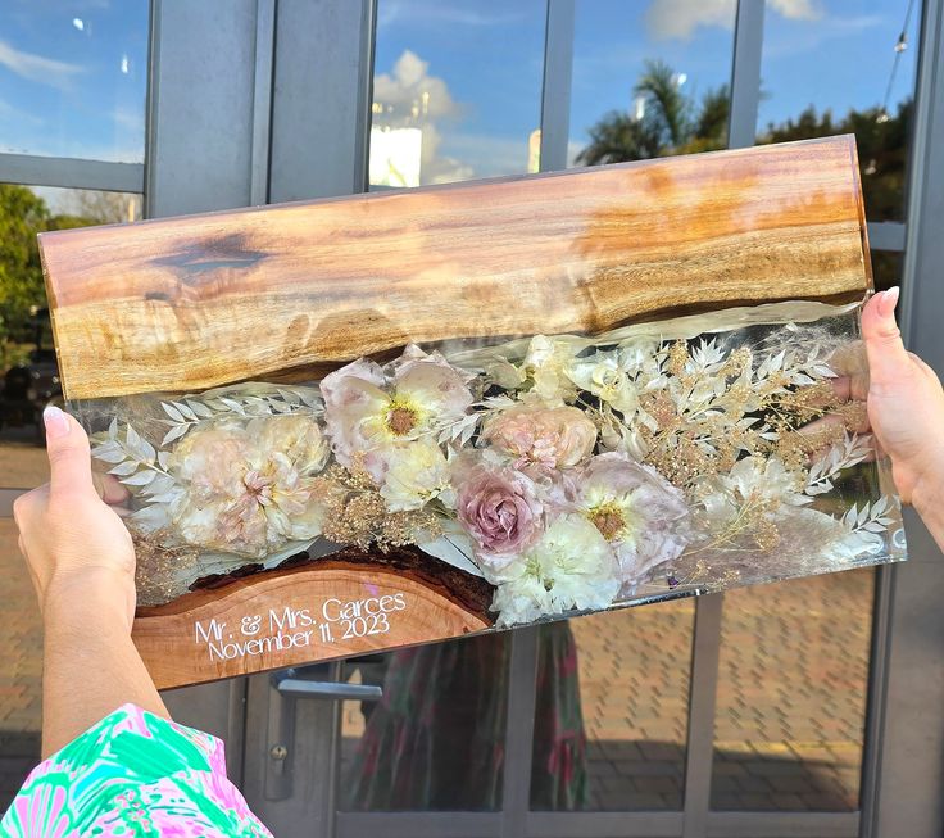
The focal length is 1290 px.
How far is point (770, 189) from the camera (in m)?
0.780
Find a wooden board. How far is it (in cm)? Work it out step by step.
Position in the image: (425, 297)
Endpoints: (72, 399), (854, 155)
Apparent size = √((854 - 72)² + (399 - 155)²) = 819 px
True size ≈ 49.2 cm
Depth = focal length × true size / apparent size = 1290 × 49.2 / 819 = 77.5 cm
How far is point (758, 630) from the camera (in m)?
0.977
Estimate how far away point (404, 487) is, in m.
0.788
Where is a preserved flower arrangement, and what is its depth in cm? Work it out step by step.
Position in the image: (476, 399)
Endpoints: (98, 451), (861, 354)
Apparent size = √((861 - 98)² + (451 - 354)²) = 769 px
True size ≈ 46.8 cm
Depth = focal length × true size / apparent size = 1290 × 46.8 / 769 = 78.5 cm
